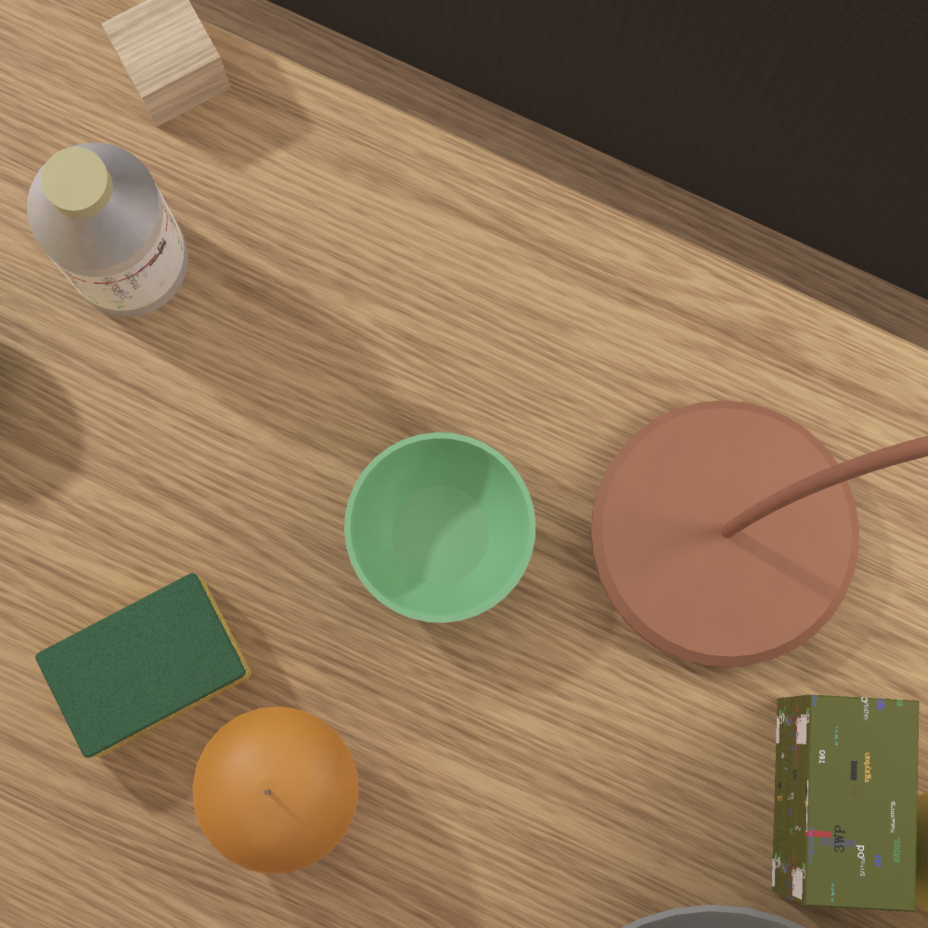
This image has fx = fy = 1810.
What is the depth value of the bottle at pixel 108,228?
0.848 m
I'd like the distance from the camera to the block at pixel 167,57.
0.934 m
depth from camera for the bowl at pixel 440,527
0.941 m
